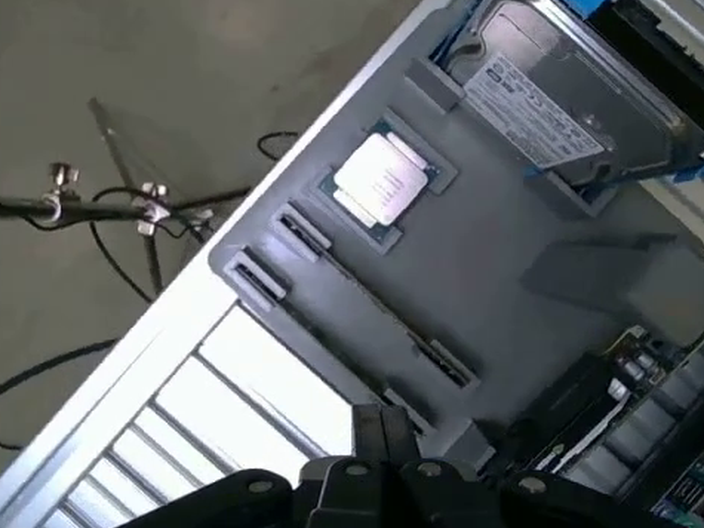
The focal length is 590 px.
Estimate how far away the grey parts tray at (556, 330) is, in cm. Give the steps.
Physical size ≈ 16.8 cm
Edges: (329, 382), (524, 170)
Size in the image = √((524 − 329)² + (382 − 170)²) = 288 px
Distance from the camera = focal length × physical size ÷ size in the image = 590 × 16.8 ÷ 288 = 34.4 cm
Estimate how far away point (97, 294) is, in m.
1.211
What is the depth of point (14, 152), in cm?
121.4
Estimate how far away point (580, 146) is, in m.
0.260
